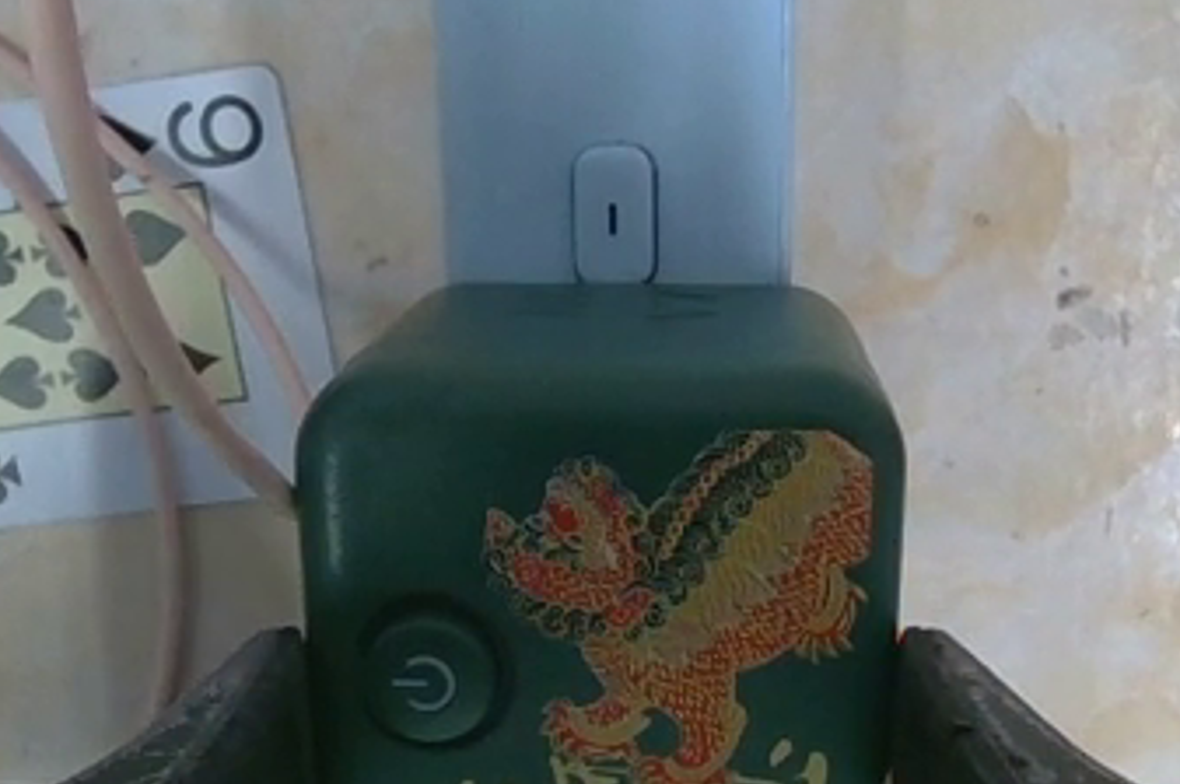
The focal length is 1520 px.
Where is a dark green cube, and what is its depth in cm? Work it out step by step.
Location: (597, 460)
Opposite edges: (309, 605), (894, 605)
Span in the image = 894 - 309 = 585 px
Physical span: about 5.3 cm
Distance from the camera = focal length * physical span / span in the image = 1520 * 5.3 / 585 = 13.8 cm
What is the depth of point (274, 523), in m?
0.23
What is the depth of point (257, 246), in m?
0.22
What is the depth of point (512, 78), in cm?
18.8
